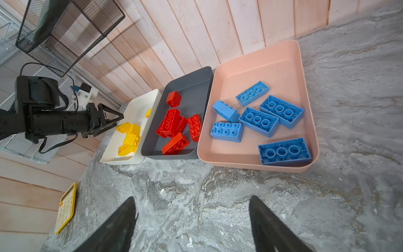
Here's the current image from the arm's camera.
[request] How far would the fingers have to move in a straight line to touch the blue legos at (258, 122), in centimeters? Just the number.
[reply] 21.4
